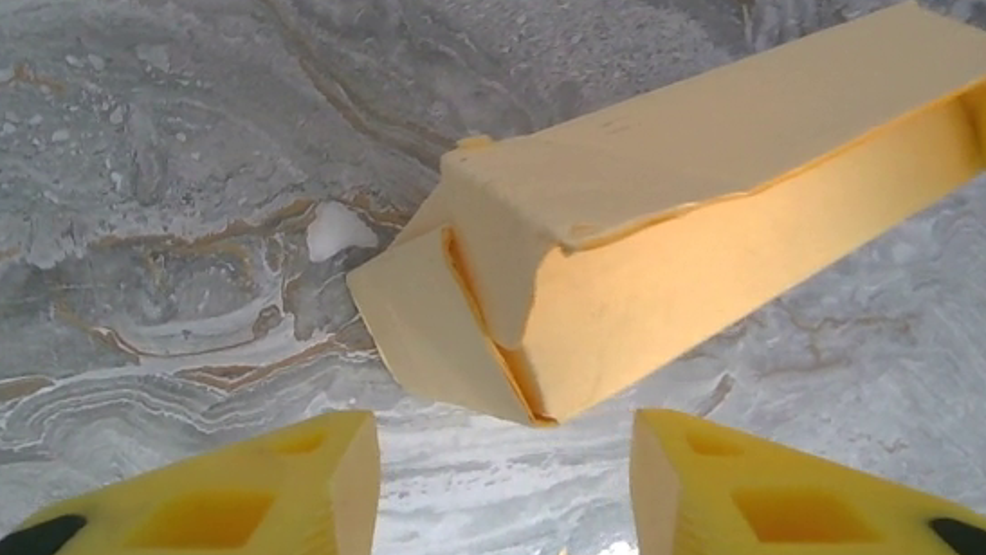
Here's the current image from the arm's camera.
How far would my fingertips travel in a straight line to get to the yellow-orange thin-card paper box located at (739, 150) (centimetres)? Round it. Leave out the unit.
7
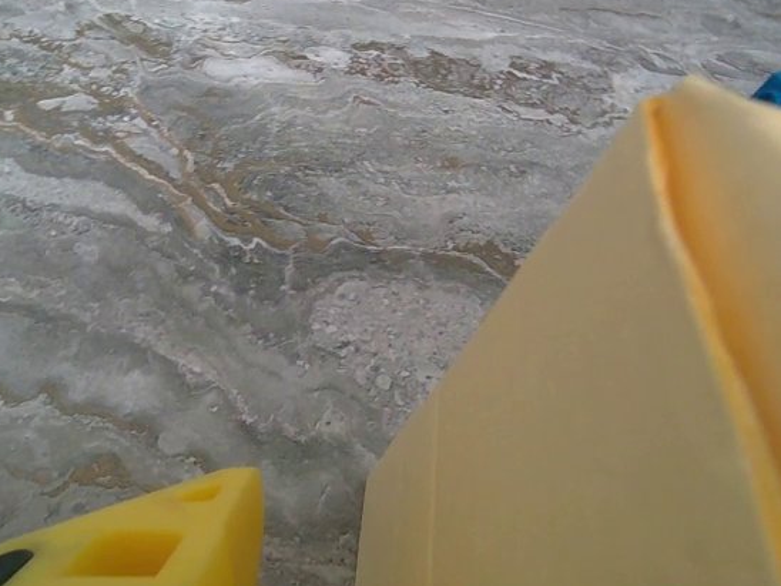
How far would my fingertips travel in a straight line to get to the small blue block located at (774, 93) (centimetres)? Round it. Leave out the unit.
23
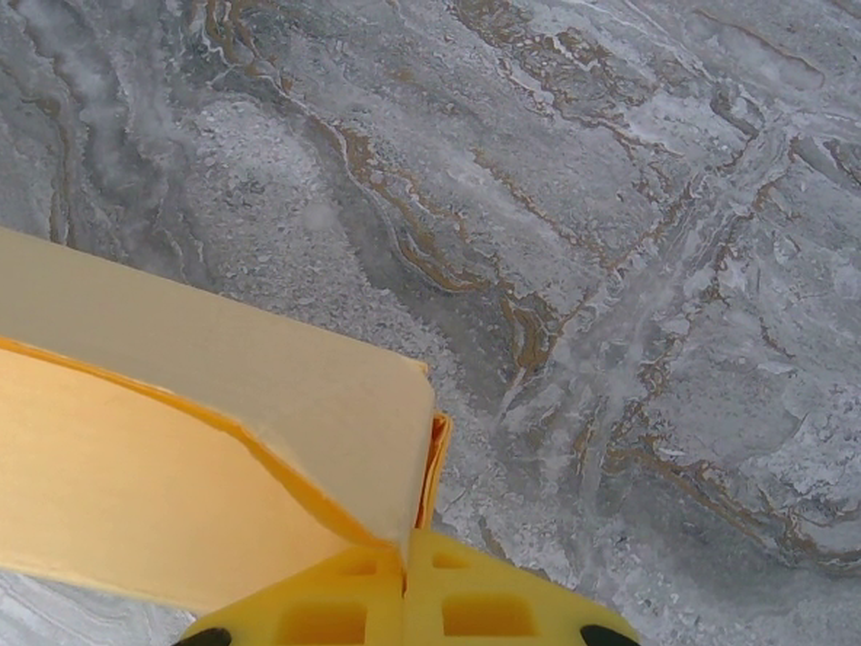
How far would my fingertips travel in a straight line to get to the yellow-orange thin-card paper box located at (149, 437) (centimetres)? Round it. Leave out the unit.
5
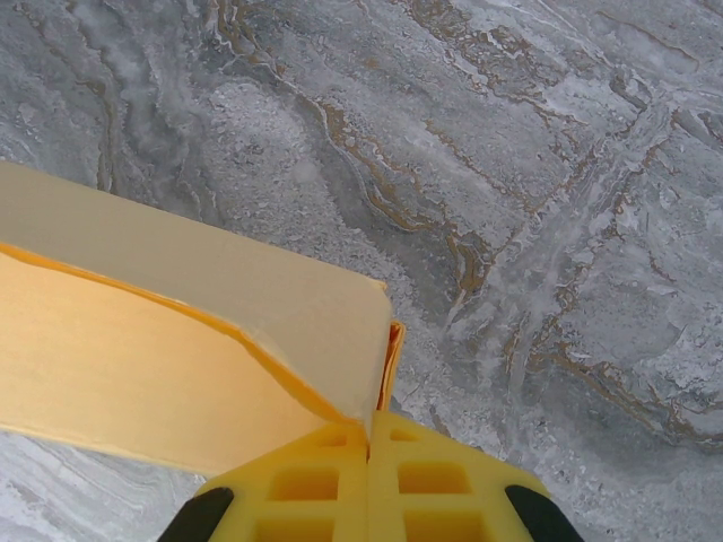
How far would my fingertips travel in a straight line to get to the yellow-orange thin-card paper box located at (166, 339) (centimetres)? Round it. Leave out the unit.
5
